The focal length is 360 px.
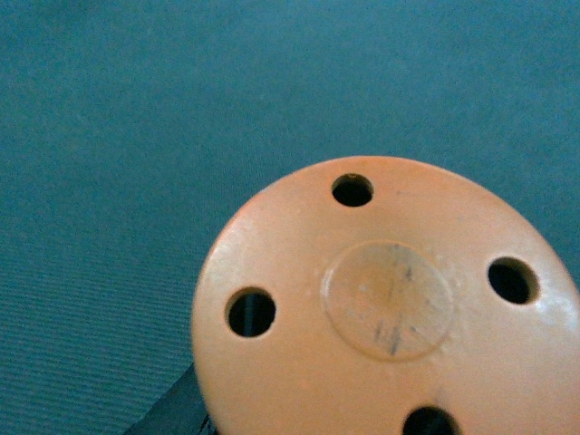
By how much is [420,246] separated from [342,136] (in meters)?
0.20

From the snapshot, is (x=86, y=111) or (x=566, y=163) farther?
(x=86, y=111)

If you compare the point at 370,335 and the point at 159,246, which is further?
the point at 159,246

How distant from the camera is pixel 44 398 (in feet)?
0.51

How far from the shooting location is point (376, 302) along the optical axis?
0.07 metres

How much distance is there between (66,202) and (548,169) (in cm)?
30.5

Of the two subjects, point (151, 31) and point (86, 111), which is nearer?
point (86, 111)

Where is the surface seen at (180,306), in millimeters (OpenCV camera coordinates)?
(-57, 40, 178)

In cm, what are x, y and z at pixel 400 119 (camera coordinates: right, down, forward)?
(7.6, -7.9, 26.6)

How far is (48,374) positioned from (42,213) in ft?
0.34

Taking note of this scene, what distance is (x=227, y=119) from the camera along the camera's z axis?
0.27 metres

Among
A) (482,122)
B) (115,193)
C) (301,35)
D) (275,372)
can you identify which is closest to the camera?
(275,372)

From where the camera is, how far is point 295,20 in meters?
0.39

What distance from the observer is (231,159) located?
9.52 inches

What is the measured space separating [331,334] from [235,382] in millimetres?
18

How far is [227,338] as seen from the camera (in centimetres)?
6.5

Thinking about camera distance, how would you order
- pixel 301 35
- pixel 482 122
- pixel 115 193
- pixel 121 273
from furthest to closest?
1. pixel 301 35
2. pixel 482 122
3. pixel 115 193
4. pixel 121 273

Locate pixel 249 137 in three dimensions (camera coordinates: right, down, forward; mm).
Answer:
(-33, -63, 256)

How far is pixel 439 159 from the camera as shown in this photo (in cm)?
23.8

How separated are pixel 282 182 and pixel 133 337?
0.429 ft

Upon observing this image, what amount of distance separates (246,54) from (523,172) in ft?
0.83

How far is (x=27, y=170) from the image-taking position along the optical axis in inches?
9.53

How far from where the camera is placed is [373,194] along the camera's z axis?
7.6cm
